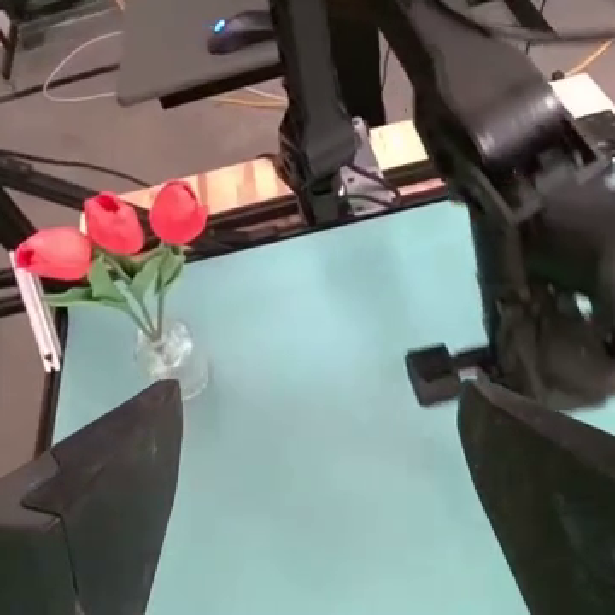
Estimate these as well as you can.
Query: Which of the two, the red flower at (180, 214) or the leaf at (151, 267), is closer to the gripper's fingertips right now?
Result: The red flower.
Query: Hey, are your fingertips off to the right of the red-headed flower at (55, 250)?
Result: Yes.
